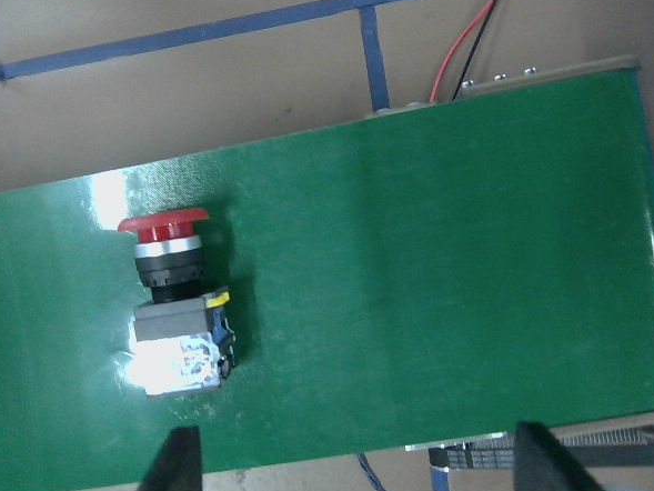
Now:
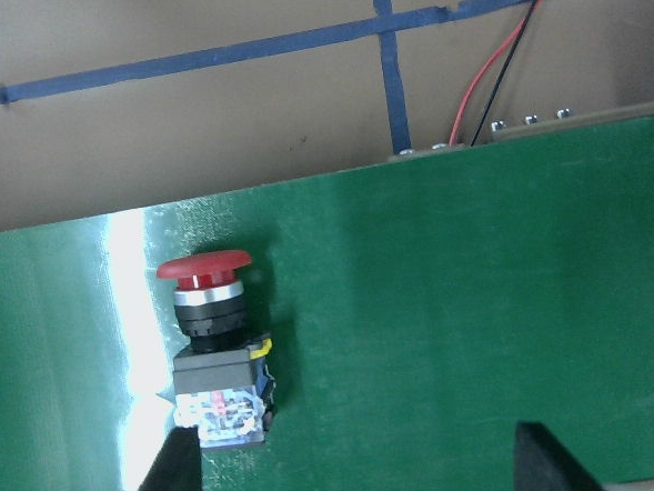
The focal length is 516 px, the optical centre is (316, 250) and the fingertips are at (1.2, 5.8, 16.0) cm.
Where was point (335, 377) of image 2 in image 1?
[291, 330]
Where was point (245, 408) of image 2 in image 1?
[202, 354]
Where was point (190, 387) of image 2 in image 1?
[150, 334]
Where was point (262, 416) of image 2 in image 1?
[218, 362]
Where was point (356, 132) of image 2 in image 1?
[339, 103]
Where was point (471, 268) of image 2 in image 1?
[417, 223]
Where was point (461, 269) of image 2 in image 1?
[407, 224]
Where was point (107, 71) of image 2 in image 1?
[100, 48]
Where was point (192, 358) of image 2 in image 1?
[151, 307]
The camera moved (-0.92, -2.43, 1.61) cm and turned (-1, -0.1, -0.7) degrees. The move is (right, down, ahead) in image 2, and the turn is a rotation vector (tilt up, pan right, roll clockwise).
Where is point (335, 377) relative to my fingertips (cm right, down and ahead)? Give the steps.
Same point in image 1: (291, 330)
Lens distortion: small
Without the rotation = (291, 330) rotated by (1, 0.1, 0.7) degrees = (291, 320)
Shift in y = 320 - 377 = -57 px
Pixels from centre = 320 - 250 = 70 px
Depth = (focal length * move down - pixels from centre * move ahead) / shift = (516 * (-2.43) - 70 * 1.61) / (-57) = (-1253.88 - 112.7) / (-57) = -1366.58 / (-57) = 24.0 cm
Right of the camera = (x - centre x) * depth / focal length = (335 - 316) * 24.0 / 516 = 0.9 cm
Down from the camera = (y - centre y) * depth / focal length = (377 - 250) * 24.0 / 516 = 5.9 cm
From the fingertips = (right, down, depth) - fingertips = (0.9, 5.9, 24.0) - (1.2, 5.8, 16.0) = (-0.3, 0.1, 8.0) cm
Would the fingertips close on that exact spot? no
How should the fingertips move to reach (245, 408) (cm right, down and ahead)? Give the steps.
Same point in image 1: (202, 354)
Lens distortion: small
Without the rotation = (202, 354) rotated by (1, 0.1, 0.7) degrees = (202, 343)
Shift in y = 343 - 408 = -65 px
Pixels from centre = 343 - 250 = 93 px
Depth = (focal length * move down - pixels from centre * move ahead) / shift = (516 * (-2.43) - 93 * 1.61) / (-65) = (-1253.88 - 149.73) / (-65) = -1403.61 / (-65) = 21.6 cm
Right of the camera = (x - centre x) * depth / focal length = (245 - 316) * 21.6 / 516 = -3.0 cm
Down from the camera = (y - centre y) * depth / focal length = (408 - 250) * 21.6 / 516 = 6.6 cm
From the fingertips = (right, down, depth) - fingertips = (-3.0, 6.6, 21.6) - (1.2, 5.8, 16.0) = (-4.2, 0.8, 5.6) cm
Would the fingertips close on that exact spot? no
